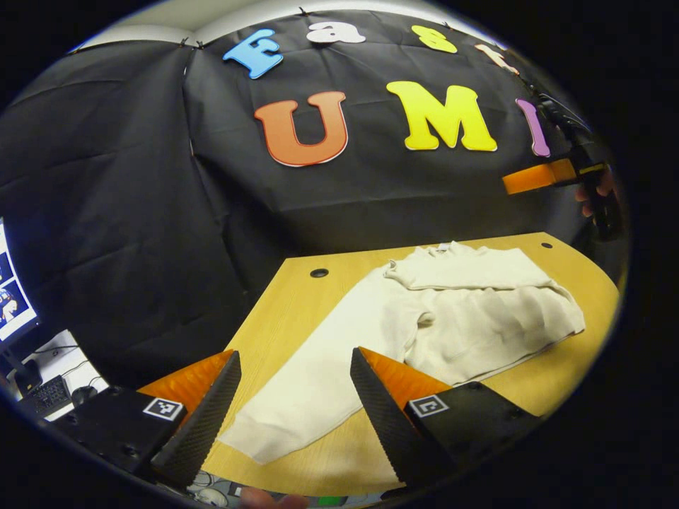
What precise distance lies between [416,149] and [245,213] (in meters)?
0.609

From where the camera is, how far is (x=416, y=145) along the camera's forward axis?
57.5cm

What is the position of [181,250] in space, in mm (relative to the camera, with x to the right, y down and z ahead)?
(-496, -17, 590)

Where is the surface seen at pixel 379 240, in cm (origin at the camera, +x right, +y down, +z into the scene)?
(13.0, -5.0, 72.2)

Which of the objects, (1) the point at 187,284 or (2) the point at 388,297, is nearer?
(2) the point at 388,297

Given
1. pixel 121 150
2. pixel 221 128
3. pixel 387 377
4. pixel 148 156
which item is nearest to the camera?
pixel 387 377

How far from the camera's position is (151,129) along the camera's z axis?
42.3 centimetres

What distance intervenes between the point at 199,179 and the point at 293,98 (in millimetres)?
445

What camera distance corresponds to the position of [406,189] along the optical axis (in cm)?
64.1

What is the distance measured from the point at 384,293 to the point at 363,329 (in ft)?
0.353

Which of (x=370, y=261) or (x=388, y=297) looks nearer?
(x=388, y=297)

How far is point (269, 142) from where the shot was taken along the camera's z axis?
0.618 m

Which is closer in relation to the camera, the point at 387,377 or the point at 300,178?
the point at 387,377

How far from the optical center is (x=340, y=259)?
0.684m

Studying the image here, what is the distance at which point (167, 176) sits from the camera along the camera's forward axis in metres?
0.521

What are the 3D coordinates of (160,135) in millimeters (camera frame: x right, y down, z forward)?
(-551, -458, 460)

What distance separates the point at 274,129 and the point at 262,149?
0.090 m

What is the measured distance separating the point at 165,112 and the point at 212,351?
1.028 metres

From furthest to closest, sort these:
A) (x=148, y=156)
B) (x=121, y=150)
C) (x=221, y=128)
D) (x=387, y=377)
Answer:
(x=221, y=128) → (x=148, y=156) → (x=121, y=150) → (x=387, y=377)

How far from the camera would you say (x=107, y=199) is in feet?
1.171

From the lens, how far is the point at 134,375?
0.408 metres

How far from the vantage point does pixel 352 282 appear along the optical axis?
21.07 inches

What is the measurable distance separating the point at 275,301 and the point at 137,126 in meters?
0.761
